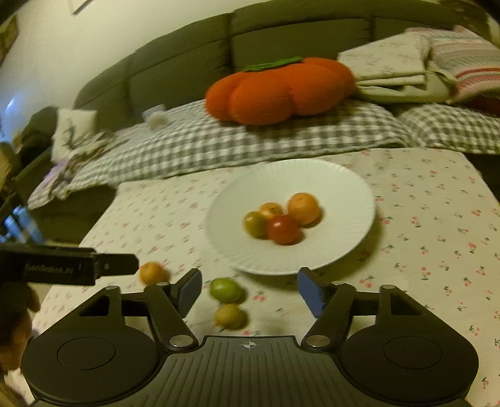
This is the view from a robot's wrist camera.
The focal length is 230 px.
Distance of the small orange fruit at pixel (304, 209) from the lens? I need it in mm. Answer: 281 mm
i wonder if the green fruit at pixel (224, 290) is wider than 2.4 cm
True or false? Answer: true
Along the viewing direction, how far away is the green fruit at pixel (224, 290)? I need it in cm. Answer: 23 cm
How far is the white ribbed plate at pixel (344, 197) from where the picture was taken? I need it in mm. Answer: 288 mm
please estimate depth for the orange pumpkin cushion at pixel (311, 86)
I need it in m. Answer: 0.38 m
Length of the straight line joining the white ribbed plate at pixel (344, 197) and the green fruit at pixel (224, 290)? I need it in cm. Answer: 19 cm
